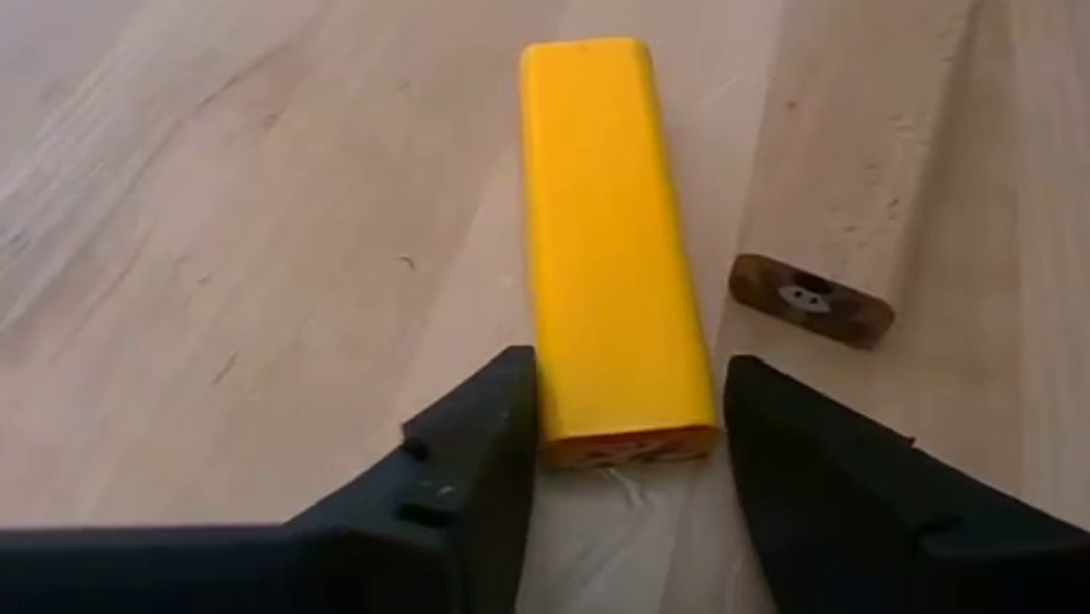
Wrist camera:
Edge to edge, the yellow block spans 2.3 centimetres.
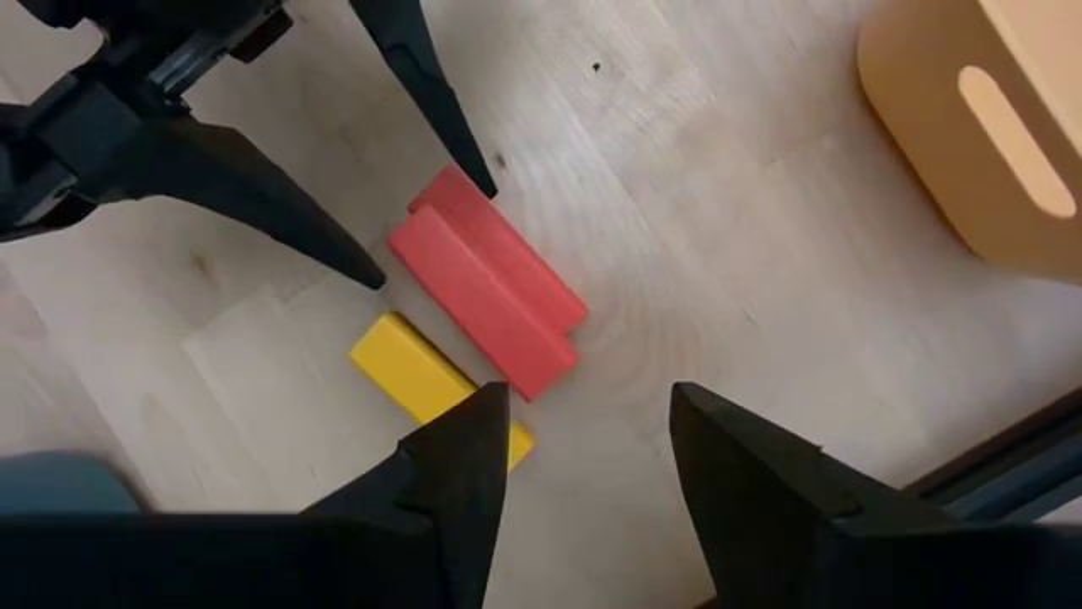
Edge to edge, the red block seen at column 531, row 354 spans 2.1 centimetres.
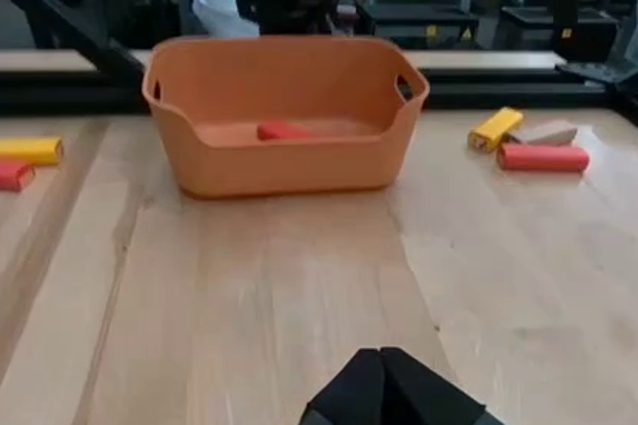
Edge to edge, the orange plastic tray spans 18.3 centimetres.
